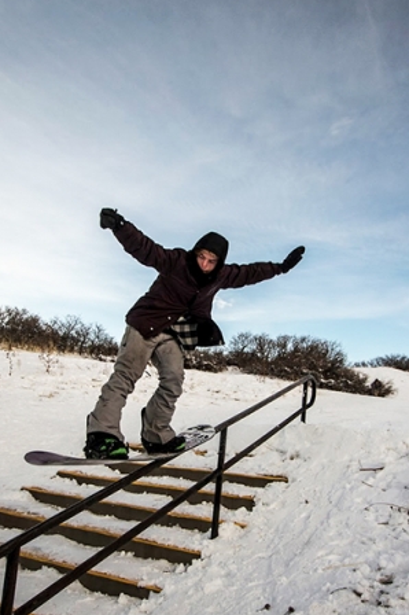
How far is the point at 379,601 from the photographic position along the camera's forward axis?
2.24 meters

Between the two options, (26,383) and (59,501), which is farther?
(26,383)

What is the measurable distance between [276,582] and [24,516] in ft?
8.99

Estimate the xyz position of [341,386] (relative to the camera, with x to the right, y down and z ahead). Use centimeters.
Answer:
(404, 245, 1270)

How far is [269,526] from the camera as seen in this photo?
137 inches

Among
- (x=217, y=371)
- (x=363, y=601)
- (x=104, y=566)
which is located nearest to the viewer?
(x=363, y=601)

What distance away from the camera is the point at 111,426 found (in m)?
3.61

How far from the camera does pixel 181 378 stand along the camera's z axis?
413 cm

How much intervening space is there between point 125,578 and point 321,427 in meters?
2.72

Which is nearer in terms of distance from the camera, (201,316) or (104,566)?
(104,566)

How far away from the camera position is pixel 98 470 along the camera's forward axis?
491 cm

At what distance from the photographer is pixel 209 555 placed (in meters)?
3.22

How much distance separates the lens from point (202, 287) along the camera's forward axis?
4003 mm

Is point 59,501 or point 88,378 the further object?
point 88,378

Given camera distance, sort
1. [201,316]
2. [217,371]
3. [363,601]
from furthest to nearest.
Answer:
[217,371]
[201,316]
[363,601]

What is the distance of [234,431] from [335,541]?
8.09 ft

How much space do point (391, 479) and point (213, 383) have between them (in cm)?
784

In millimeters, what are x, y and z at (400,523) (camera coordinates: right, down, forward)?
(1445, 1616, 3024)

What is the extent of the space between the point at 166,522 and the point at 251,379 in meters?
8.92

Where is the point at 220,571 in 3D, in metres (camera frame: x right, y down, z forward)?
(0.11, 1.96, 2.98)

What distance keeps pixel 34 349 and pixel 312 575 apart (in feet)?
46.3

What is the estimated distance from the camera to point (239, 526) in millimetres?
3538

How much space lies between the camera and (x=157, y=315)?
385 cm
